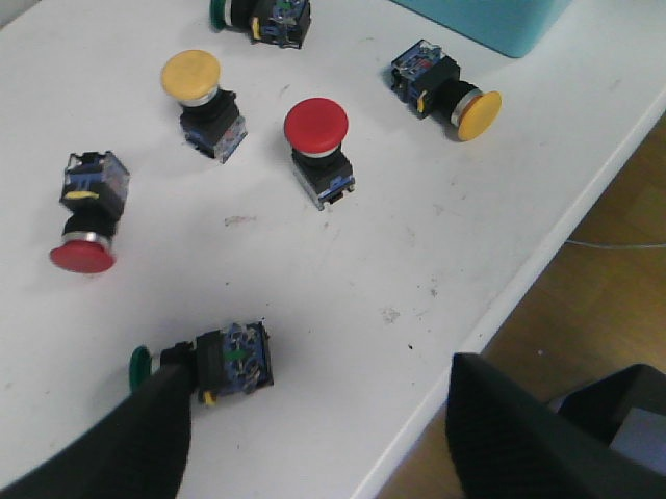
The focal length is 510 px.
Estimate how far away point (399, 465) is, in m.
0.292
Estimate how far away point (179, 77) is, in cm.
31.4
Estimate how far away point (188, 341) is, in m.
0.320
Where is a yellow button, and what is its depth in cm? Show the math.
Position in the image: (190, 75)
Opposite edges: (161, 75), (220, 75)
Apparent size = 220 − 161 = 59 px
Actual size ≈ 3.6 cm
Depth = focal length × actual size / apparent size = 510 × 3.6 / 59 = 31.1 cm
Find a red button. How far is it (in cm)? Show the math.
Position in the image: (315, 124)
Opposite edges: (284, 125), (348, 125)
Apparent size = 348 − 284 = 64 px
Actual size ≈ 3.7 cm
Depth = focal length × actual size / apparent size = 510 × 3.7 / 64 = 29.5 cm
